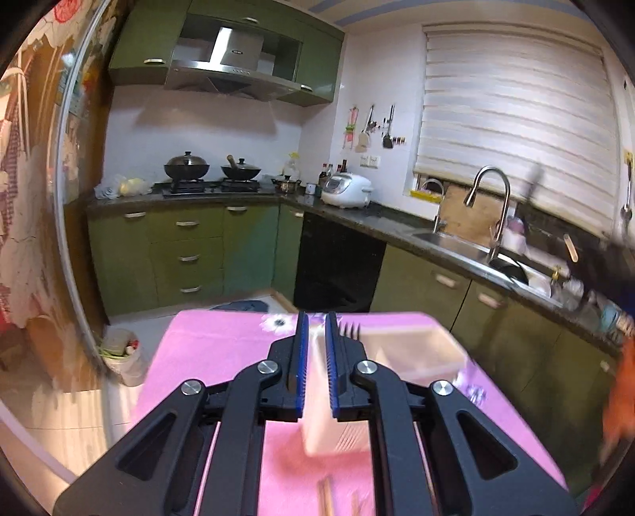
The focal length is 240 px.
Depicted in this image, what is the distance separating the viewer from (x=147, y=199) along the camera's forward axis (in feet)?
3.612

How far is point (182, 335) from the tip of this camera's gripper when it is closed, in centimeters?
35.4

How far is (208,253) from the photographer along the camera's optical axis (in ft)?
4.775

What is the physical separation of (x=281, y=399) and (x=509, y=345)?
2.996 ft

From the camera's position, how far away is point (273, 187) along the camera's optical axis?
1.908m

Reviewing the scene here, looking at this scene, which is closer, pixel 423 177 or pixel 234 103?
pixel 423 177

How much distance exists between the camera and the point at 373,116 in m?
1.583

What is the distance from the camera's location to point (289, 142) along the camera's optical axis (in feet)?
6.850

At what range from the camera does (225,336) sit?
402 mm

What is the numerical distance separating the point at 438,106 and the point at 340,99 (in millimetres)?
836

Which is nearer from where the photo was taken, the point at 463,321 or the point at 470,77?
the point at 463,321

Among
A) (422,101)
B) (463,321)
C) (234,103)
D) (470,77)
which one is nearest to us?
(463,321)

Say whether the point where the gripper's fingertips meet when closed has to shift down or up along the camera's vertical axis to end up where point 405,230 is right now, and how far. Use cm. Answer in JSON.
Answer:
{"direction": "up", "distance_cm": 18.4}

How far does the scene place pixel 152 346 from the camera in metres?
1.139

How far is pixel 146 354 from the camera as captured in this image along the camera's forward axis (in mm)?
1067

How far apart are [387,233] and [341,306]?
1.627 ft

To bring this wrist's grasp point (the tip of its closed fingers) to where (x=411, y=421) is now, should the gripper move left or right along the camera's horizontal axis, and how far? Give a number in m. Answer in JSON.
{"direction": "right", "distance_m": 0.028}

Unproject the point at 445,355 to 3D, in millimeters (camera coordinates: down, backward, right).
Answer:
(99, -214, 135)

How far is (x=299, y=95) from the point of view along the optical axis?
1.649m

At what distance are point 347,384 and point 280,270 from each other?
1.714 meters

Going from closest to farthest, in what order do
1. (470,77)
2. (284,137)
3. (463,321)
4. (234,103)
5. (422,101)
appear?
(463,321) → (470,77) → (422,101) → (234,103) → (284,137)

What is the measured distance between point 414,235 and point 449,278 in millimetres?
300

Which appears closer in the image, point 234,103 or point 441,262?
point 441,262

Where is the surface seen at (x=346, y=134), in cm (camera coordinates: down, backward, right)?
(-103.0, -181.1, 25.4)

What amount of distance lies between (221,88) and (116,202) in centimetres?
109.7

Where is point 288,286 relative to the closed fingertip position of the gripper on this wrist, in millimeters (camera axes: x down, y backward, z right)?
(148, -1578, -186)

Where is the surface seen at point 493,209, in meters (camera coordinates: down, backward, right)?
(-0.276, -1.054, 0.974)
